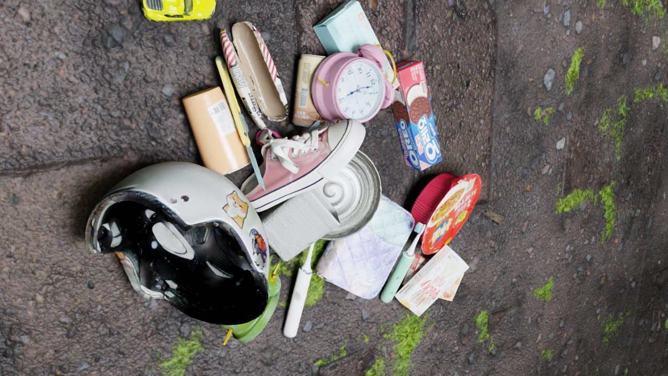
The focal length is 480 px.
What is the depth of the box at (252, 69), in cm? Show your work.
Endpoints: (234, 23), (279, 121)
True size ≈ 16.6 cm
Size in pixels = √((279 - 234)² + (121 - 23)²) = 108 px
Distance = focal length × true size / size in pixels = 480 × 16.6 / 108 = 73.8 cm
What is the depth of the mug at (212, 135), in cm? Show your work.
Endpoints: (198, 91), (230, 173)
True size ≈ 13.3 cm
Size in pixels = √((230 - 198)² + (173 - 91)²) = 88 px
Distance = focal length × true size / size in pixels = 480 × 13.3 / 88 = 72.5 cm
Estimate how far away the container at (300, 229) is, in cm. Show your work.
Endpoints: (268, 243), (329, 203)
True size ≈ 12.4 cm
Size in pixels = √((329 - 268)² + (243 - 203)²) = 73 px
Distance = focal length × true size / size in pixels = 480 × 12.4 / 73 = 81.5 cm
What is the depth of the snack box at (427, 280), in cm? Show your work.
Endpoints: (406, 307), (458, 255)
True size ≈ 15.8 cm
Size in pixels = √((458 - 406)² + (307 - 255)²) = 74 px
Distance = focal length × true size / size in pixels = 480 × 15.8 / 74 = 102.5 cm
